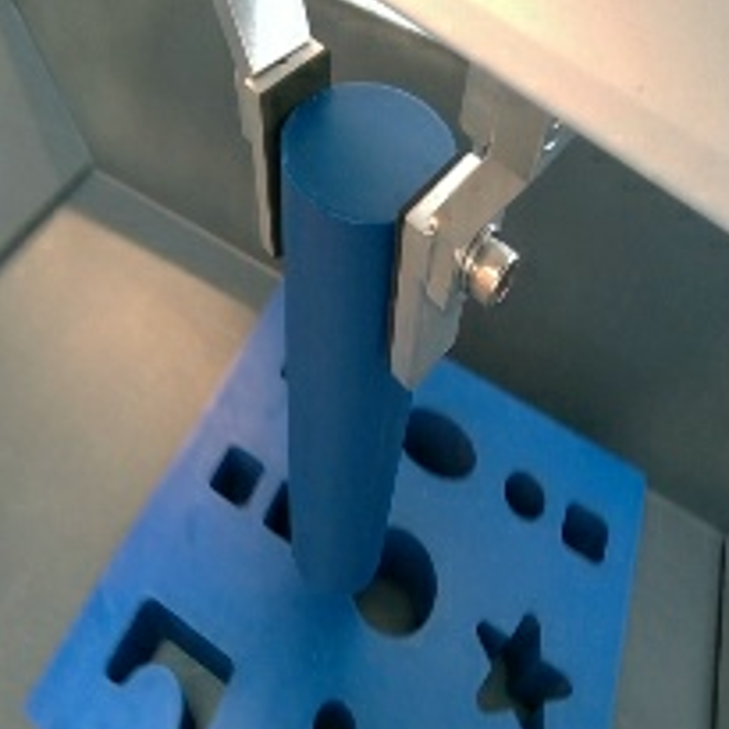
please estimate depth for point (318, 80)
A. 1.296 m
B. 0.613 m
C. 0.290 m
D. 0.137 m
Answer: D
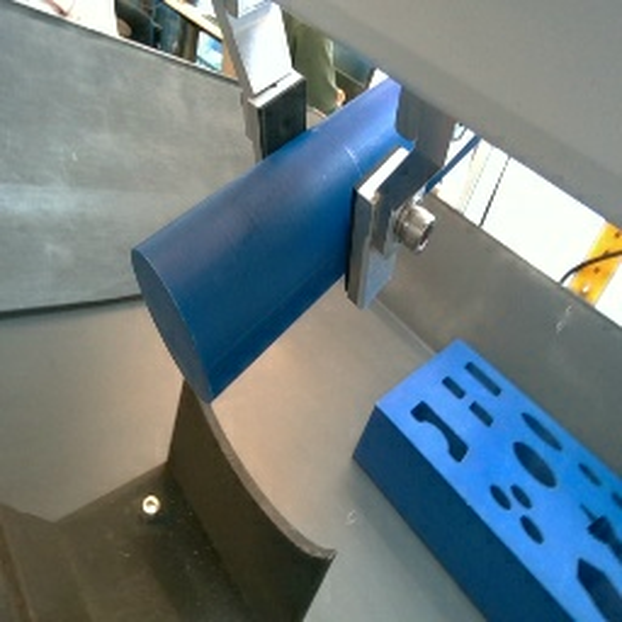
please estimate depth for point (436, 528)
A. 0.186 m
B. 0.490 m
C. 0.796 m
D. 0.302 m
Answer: D
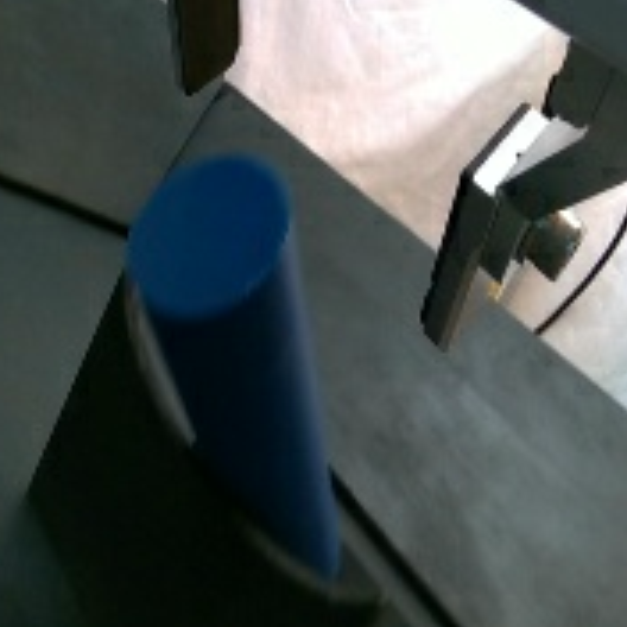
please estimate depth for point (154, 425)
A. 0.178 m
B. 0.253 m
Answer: A
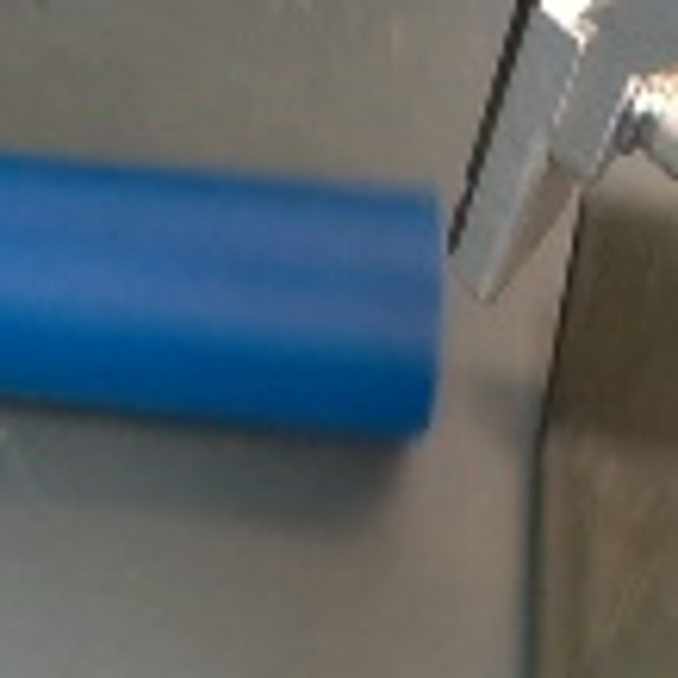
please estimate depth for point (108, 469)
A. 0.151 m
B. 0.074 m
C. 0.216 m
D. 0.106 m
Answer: C
